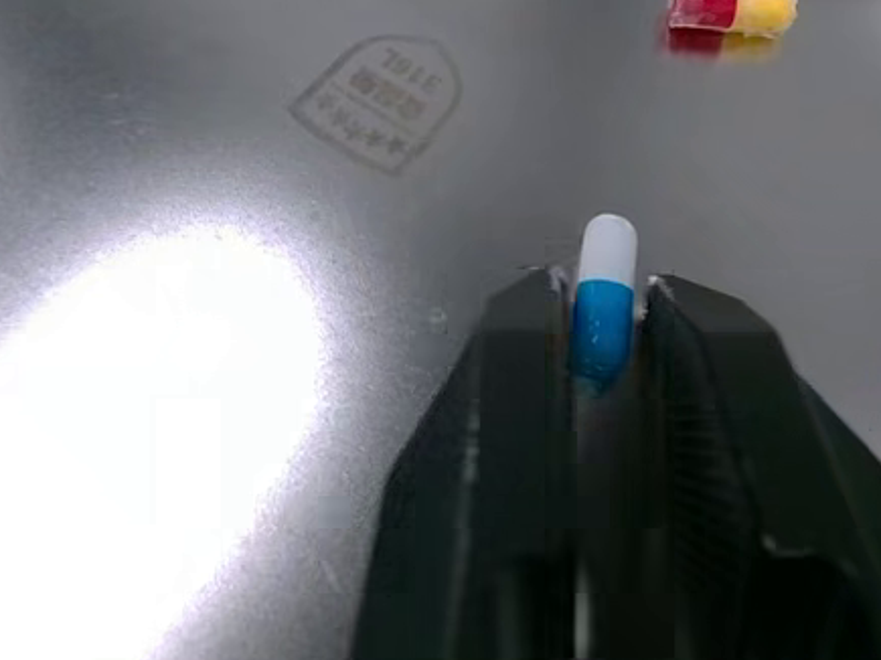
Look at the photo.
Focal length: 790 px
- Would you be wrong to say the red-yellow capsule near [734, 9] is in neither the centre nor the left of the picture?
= no
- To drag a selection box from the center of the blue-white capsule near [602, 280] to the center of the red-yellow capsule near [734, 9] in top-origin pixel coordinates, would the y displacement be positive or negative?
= negative
